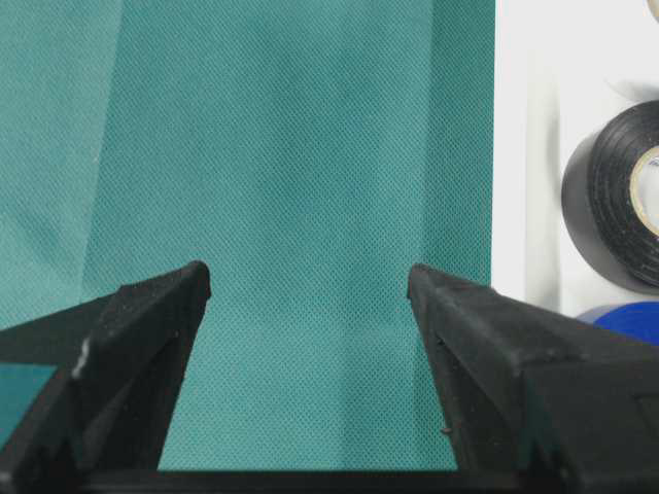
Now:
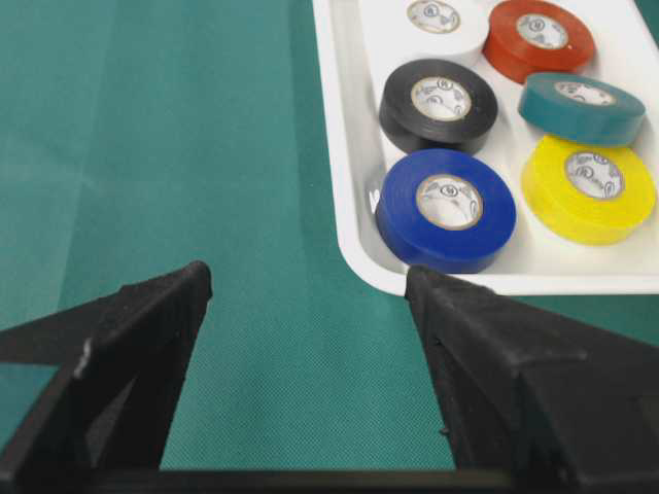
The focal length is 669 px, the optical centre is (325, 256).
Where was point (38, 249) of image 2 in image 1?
hidden
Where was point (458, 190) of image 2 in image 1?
out of view
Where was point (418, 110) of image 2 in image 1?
[638, 217]
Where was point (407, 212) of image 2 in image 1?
hidden
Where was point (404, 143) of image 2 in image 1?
[599, 264]
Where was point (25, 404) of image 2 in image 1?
on the gripper
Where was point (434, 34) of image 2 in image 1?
out of view
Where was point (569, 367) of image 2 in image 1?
on the gripper
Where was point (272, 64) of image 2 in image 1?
[400, 65]
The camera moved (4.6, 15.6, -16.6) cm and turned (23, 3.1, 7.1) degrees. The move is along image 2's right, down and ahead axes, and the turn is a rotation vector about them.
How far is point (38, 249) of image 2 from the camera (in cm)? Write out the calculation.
Match in image 1: hidden, so can't triangulate
Depth ≈ 34.1 cm
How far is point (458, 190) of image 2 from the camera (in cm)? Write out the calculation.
Match in image 1: out of view, so can't triangulate
Depth ≈ 37.9 cm
